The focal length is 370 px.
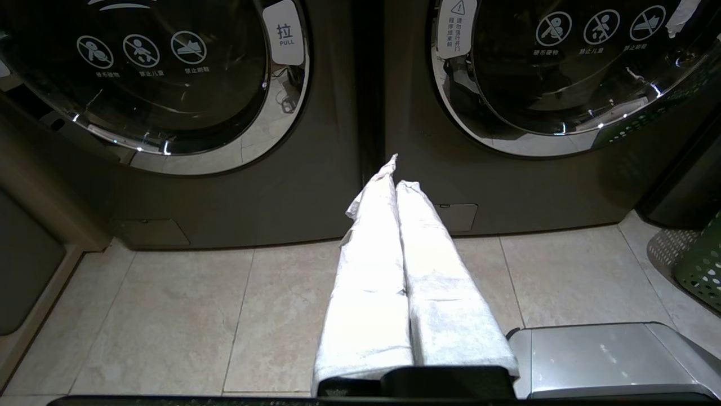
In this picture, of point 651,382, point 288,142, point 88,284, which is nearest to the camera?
point 651,382

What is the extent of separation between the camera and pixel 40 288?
0.914m

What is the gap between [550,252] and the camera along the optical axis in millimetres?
975

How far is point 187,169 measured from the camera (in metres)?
0.761

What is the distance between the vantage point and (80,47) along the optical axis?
0.582 metres

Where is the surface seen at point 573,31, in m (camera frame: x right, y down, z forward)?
(0.340, -0.283, 0.587)

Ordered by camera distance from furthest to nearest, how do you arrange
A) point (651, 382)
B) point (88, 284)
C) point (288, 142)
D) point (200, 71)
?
point (88, 284)
point (288, 142)
point (200, 71)
point (651, 382)

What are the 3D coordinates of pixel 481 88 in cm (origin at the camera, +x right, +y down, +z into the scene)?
(21.2, -21.1, 65.2)

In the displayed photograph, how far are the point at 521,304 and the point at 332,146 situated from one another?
590mm

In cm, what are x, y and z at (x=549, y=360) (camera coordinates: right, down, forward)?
(28.7, 23.8, 55.8)

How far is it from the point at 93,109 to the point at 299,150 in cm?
38.4

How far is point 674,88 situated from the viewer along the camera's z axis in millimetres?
666

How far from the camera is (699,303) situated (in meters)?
0.862

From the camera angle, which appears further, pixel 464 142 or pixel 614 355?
pixel 464 142

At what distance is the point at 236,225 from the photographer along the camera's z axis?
93.2 centimetres

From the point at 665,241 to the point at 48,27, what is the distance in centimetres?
142.3

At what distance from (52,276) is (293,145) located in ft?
2.518

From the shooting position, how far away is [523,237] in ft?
3.326

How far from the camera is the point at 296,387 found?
0.792 meters

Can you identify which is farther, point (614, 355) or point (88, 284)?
point (88, 284)

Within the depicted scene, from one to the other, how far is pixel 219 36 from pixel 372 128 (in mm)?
349

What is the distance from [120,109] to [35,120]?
0.515ft
